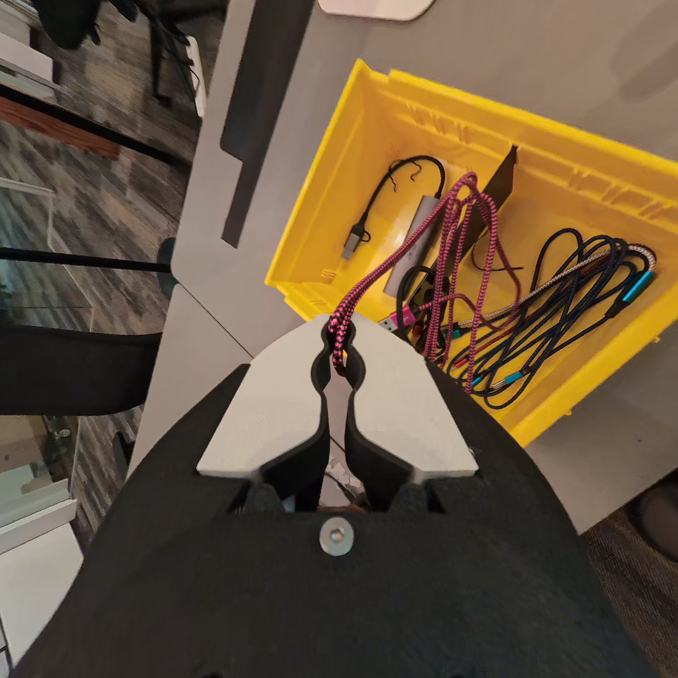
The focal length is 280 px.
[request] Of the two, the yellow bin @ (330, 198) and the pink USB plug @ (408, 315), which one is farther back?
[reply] the yellow bin
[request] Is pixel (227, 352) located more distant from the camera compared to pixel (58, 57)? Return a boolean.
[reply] false
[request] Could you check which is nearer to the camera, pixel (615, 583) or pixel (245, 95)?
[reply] pixel (245, 95)
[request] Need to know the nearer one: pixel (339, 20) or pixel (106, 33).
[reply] pixel (339, 20)
